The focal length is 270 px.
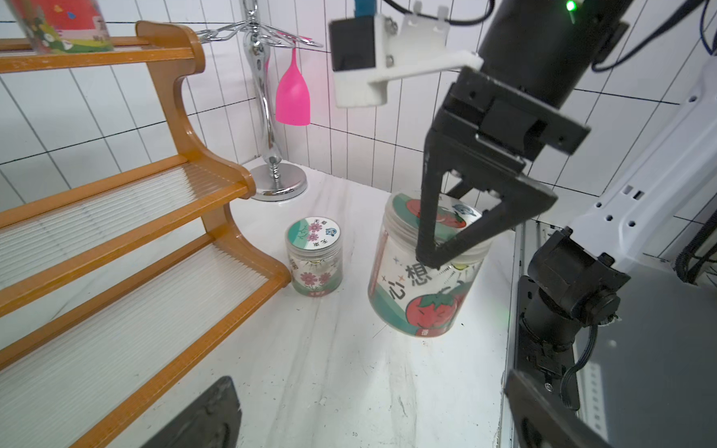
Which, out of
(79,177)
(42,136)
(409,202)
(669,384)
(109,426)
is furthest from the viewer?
(79,177)

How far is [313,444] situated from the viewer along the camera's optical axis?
0.269 metres

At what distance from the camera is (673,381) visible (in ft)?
1.100

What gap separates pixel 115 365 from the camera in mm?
320

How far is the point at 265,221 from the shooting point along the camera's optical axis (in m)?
0.544

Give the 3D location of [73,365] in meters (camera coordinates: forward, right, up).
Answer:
(0.317, -0.325, -0.151)

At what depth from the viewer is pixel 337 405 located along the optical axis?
0.298 metres

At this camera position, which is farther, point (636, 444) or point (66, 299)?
point (66, 299)

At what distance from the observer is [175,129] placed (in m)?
0.380

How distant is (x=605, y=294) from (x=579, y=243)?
2.20 inches

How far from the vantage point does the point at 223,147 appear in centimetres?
75.3

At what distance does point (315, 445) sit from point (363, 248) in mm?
290

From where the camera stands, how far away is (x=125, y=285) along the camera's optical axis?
400 mm

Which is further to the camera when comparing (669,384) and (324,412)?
(669,384)

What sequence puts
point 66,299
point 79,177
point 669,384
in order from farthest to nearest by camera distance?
point 79,177
point 66,299
point 669,384

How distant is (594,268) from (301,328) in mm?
350

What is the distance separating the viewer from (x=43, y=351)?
32.7 cm

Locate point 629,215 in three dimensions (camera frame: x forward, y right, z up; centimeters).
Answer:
(26.9, 27.7, 0.8)

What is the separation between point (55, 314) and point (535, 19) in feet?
1.876

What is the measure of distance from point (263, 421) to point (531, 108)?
0.340m

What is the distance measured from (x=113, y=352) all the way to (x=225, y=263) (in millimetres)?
164

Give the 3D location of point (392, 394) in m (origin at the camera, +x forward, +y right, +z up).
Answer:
(0.308, 0.039, -0.185)

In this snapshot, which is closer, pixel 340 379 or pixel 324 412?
pixel 324 412
